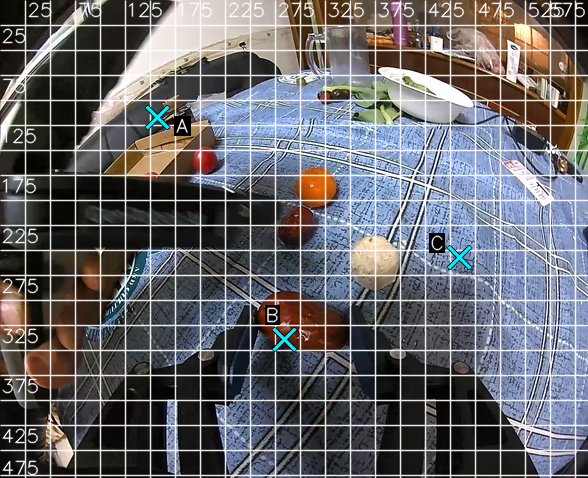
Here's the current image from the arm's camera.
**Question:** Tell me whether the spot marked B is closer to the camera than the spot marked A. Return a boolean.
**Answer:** true

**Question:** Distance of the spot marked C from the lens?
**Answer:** 0.132 m

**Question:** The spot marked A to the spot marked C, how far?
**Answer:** 1.299 m

